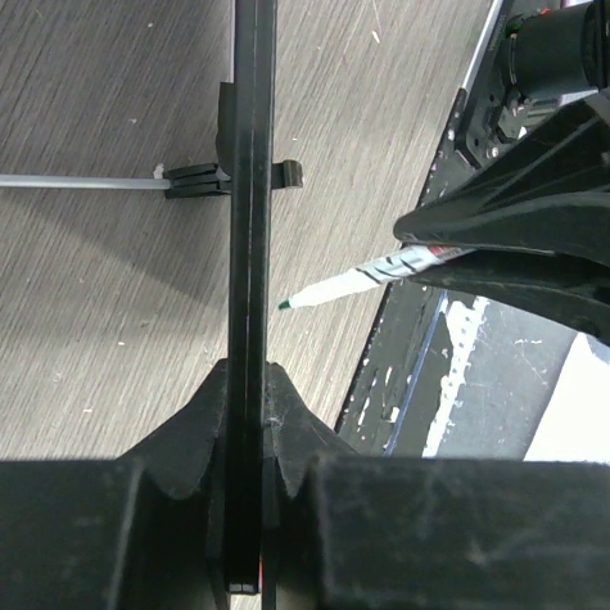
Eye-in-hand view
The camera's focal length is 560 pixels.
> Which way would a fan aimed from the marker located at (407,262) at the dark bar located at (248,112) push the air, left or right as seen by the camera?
left
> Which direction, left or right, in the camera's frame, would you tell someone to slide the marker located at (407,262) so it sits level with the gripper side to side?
left
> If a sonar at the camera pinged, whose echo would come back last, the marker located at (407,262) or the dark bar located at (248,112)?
the marker
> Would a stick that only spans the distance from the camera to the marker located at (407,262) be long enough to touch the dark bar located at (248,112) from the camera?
yes
